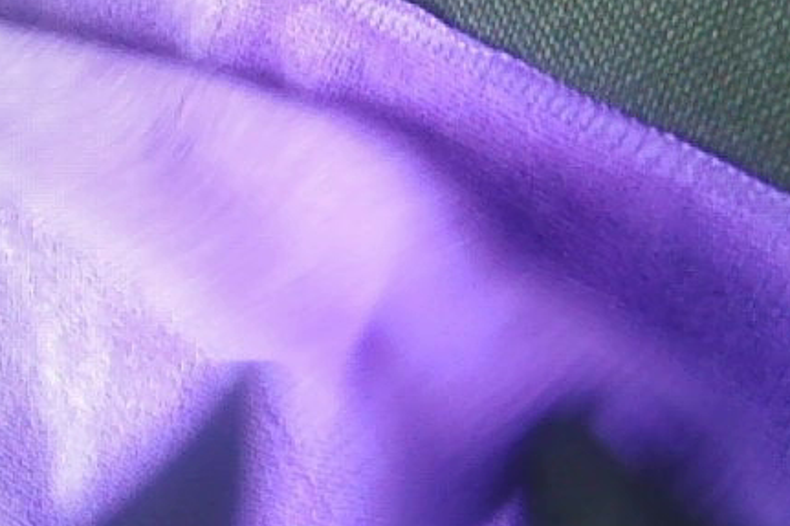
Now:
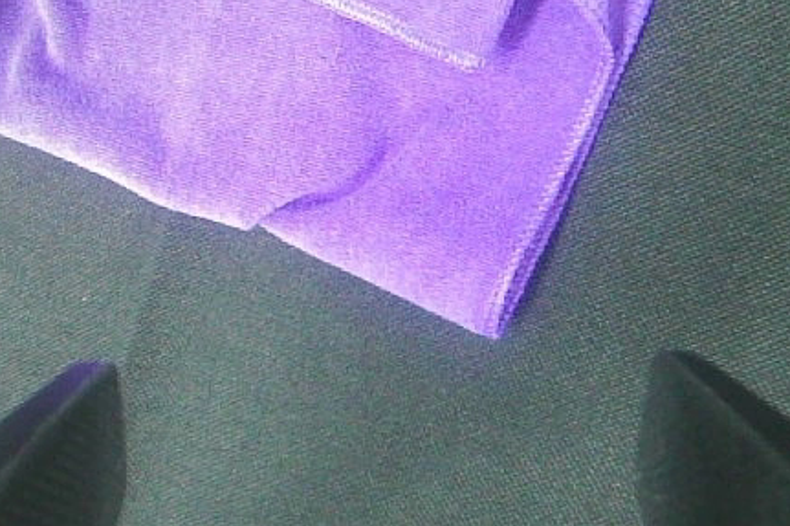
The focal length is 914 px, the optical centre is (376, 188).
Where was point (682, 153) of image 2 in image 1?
out of view
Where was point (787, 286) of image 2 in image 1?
out of view
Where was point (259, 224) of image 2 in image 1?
out of view
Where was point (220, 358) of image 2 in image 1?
out of view
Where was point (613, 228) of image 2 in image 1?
out of view
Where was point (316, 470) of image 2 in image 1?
out of view
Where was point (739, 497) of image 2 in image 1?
on the gripper
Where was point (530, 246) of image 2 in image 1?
out of view
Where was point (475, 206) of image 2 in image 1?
out of view
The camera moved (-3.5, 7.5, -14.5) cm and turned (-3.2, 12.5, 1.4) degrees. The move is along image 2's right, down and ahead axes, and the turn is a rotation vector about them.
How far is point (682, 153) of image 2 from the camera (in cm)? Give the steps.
In image 1: out of view, so can't triangulate
Depth: about 28.1 cm
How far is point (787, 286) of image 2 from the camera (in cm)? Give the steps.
In image 1: out of view, so can't triangulate
Depth: about 27.5 cm
